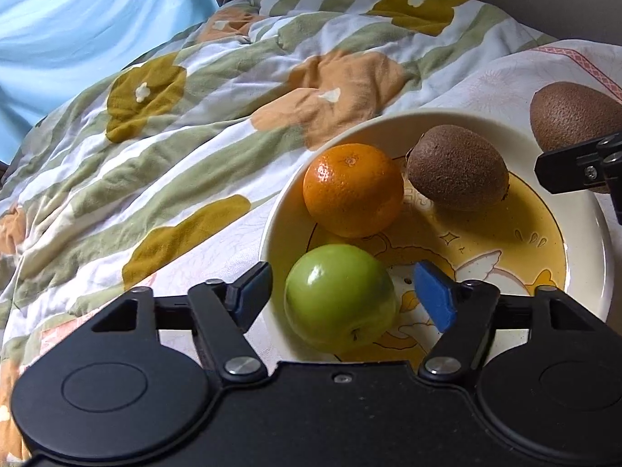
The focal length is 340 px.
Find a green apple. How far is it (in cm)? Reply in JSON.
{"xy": [339, 304], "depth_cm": 14.4}
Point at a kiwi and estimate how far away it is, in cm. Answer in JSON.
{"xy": [457, 165], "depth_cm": 18.4}
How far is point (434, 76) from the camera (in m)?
0.574
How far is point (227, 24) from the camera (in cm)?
86.0
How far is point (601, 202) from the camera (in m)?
0.195
